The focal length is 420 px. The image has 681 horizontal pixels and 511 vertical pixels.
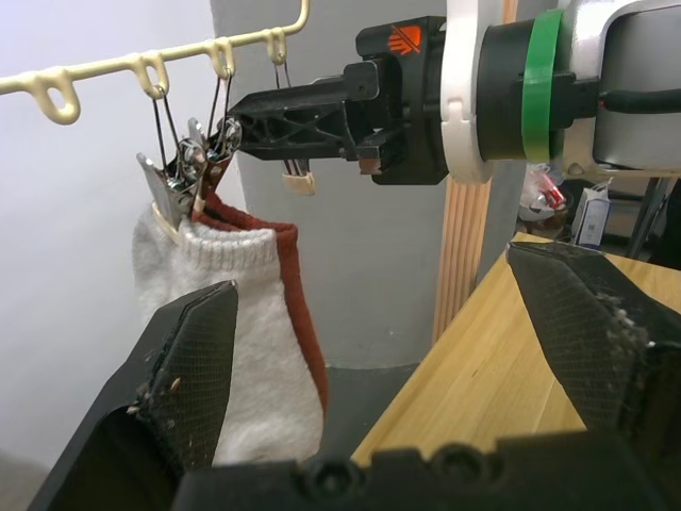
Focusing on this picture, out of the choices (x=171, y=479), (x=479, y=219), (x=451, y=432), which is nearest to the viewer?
(x=171, y=479)

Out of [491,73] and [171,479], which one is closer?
[171,479]

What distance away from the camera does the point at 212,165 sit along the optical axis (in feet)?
0.564

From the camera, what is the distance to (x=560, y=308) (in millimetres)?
81

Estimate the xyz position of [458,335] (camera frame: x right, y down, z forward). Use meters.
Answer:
(0.106, 0.077, 0.389)

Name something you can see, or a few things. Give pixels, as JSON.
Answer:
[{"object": "empty clip", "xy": [296, 179]}]

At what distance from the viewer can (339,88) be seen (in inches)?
6.38

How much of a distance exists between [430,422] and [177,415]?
0.283 meters

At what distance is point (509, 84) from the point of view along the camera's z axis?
14.2 cm

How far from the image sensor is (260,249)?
0.171 meters

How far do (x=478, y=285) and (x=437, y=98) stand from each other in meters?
0.333

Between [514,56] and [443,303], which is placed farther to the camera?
[443,303]

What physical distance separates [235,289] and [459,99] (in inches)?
4.04

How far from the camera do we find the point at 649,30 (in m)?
0.123

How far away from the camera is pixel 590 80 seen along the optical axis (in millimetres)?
133

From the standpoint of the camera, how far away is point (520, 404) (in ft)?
1.068

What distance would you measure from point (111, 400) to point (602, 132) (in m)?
0.158

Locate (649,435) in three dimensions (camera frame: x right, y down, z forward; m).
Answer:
(0.045, 0.027, 0.061)
